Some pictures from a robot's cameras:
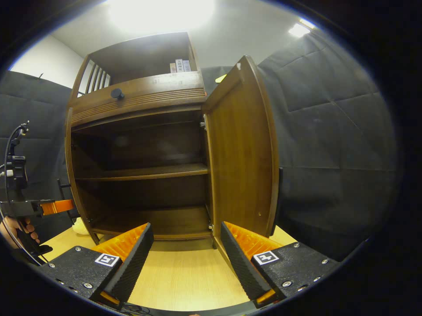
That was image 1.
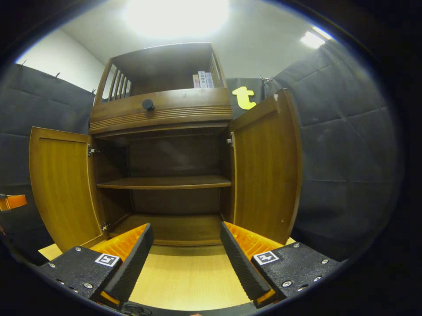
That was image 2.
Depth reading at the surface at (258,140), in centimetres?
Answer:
32.4 centimetres
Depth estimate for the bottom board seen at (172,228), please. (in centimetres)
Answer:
60.3 centimetres
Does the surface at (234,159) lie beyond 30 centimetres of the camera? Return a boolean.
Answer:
true
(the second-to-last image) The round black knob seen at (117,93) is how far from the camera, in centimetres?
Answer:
33.9 centimetres
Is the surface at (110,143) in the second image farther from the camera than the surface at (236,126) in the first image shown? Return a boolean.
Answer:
true
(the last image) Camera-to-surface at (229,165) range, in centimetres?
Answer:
52.2 centimetres
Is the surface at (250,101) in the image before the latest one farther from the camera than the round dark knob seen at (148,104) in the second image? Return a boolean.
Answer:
false
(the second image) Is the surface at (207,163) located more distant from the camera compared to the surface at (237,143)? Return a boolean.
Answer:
true
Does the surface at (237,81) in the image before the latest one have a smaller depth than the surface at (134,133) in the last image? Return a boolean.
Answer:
true
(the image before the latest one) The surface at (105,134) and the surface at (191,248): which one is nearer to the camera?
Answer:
the surface at (191,248)
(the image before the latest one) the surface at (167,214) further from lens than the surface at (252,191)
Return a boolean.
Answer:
true
